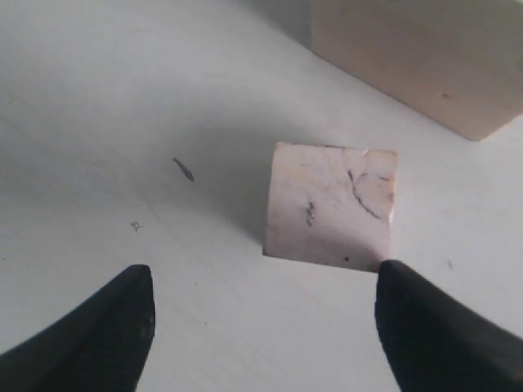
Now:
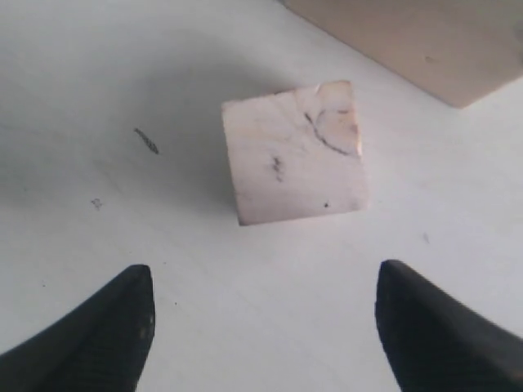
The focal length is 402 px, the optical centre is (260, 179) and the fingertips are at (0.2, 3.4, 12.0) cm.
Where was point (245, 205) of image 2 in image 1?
[272, 238]
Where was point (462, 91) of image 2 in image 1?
[479, 127]
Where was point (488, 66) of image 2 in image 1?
[499, 100]
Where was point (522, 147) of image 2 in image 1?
out of view
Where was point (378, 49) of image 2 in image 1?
[400, 89]
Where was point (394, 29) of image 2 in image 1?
[412, 70]
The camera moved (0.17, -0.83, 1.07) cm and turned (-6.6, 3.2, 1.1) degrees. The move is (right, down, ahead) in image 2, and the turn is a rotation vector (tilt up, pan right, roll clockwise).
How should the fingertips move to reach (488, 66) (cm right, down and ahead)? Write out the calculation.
Match in image 1: (499, 100)
Lens distortion: small
With the camera's turn undone = (499, 100) rotated by (6.6, -3.2, -1.1) degrees = (474, 49)
Disparity in y = 49 - 66 = -17 px
Pixels from centre = 49 - 179 = -130 px
Depth = (focal length * move down - pixels from centre * move ahead) / disparity = (402 * (-0.83) - (-130) * 1.07) / (-17) = (-333.66 - (-139.1)) / (-17) = -194.56 / (-17) = 11.4 cm
Right of the camera = (x - centre x) * depth / focal length = (488 - 260) * 11.4 / 402 = 6.5 cm
Down from the camera = (y - centre y) * depth / focal length = (66 - 179) * 11.4 / 402 = -3.2 cm
Offset = (right, down, depth) - fingertips = (6.5, -3.2, 11.4) - (0.2, 3.4, 12.0) = (6.3, -6.6, -0.6) cm
Is that point where the fingertips would close? no
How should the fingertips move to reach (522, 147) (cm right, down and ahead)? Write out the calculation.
Match in image 1: out of view, so can't triangulate
Estimated depth: about 15.3 cm
Right of the camera = (x - centre x) * depth / focal length = (522 - 260) * 15.3 / 402 = 10.0 cm
Down from the camera = (y - centre y) * depth / focal length = (147 - 179) * 15.3 / 402 = -1.2 cm
Offset = (right, down, depth) - fingertips = (10.0, -1.2, 15.3) - (0.2, 3.4, 12.0) = (9.8, -4.6, 3.3) cm
Is that point where the fingertips would close? no
